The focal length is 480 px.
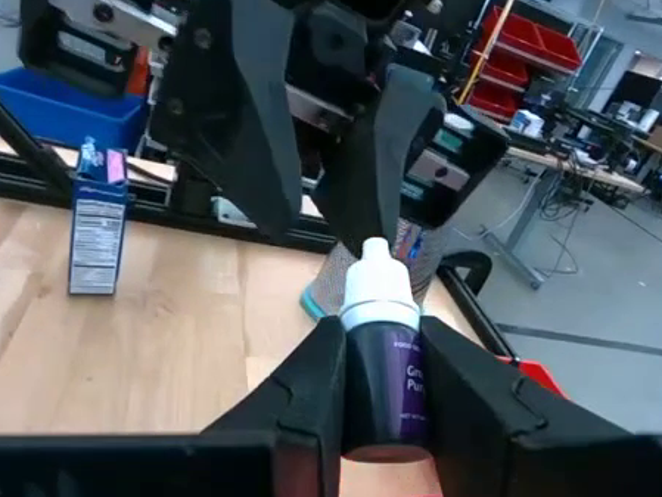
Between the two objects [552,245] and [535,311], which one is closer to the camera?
[535,311]

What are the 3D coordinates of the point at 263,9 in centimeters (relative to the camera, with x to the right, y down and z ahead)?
(-2.2, -7.7, 15.5)

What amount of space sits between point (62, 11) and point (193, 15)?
0.053 m

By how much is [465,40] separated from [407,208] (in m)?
4.485

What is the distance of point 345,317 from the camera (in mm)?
108

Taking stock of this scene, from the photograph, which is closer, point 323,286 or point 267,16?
point 267,16

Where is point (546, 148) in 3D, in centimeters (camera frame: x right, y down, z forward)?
(114.1, -53.0, 253.0)

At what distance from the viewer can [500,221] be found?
3.617 meters

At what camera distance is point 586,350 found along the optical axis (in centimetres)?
249.2

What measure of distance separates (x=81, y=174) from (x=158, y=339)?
0.153 m

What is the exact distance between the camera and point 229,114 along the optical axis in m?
0.152

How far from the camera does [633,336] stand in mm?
2798

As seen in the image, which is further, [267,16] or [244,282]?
[244,282]

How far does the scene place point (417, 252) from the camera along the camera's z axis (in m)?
0.479

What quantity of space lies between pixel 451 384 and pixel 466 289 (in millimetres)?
607

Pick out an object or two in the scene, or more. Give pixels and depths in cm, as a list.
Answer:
- small purple bottle [384, 384]: 9.4 cm
- white cap [376, 279]: 11.1 cm

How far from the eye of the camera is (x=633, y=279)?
3655 mm

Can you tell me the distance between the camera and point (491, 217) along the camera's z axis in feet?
11.970
